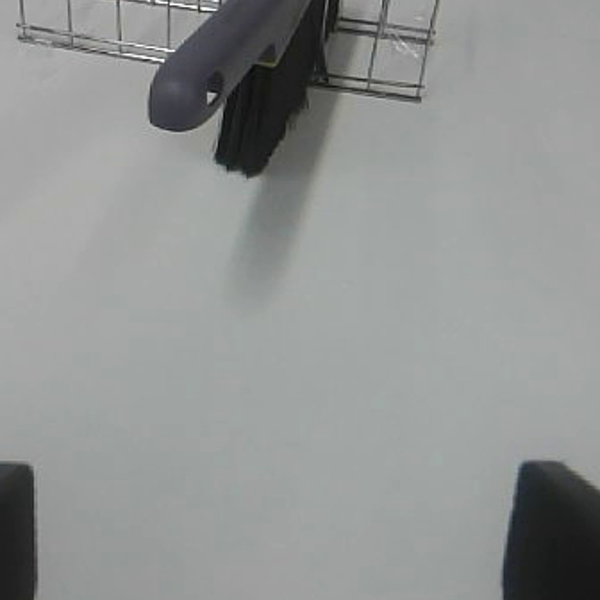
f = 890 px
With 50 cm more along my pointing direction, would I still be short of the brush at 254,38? no
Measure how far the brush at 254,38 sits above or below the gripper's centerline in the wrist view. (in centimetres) up: 3.1 cm
